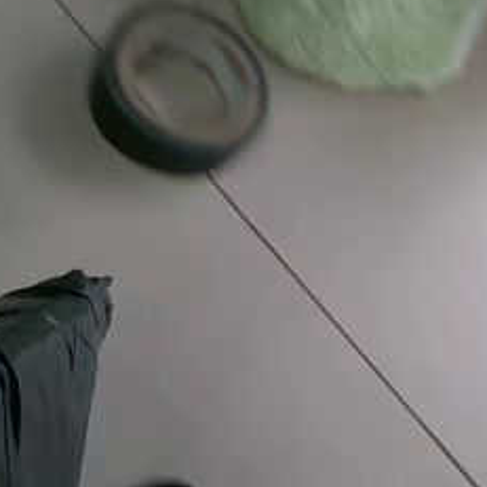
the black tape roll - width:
0.049m
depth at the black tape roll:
0.244m
